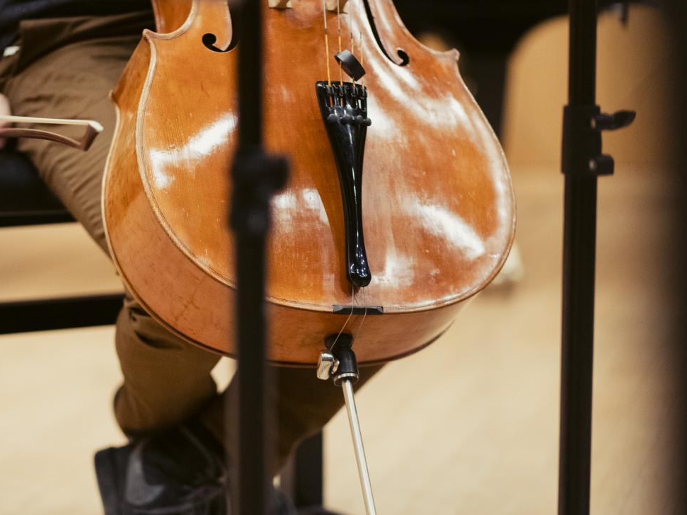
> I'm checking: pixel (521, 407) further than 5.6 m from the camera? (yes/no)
No.
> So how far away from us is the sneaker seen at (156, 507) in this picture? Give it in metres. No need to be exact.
2.1
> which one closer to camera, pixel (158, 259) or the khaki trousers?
pixel (158, 259)
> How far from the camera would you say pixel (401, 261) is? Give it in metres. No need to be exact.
1.8
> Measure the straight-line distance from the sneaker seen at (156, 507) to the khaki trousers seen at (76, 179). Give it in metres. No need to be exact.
0.4
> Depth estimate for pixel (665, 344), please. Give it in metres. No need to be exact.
1.3
